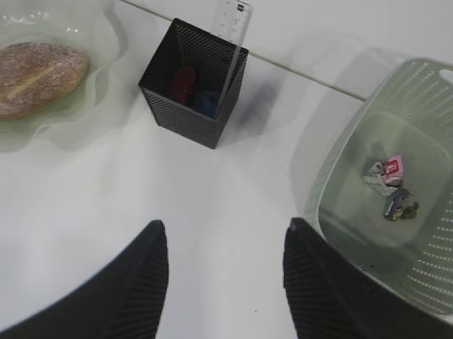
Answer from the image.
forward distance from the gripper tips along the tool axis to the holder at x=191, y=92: 26 centimeters
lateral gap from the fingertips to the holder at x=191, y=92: 3 centimeters to the left
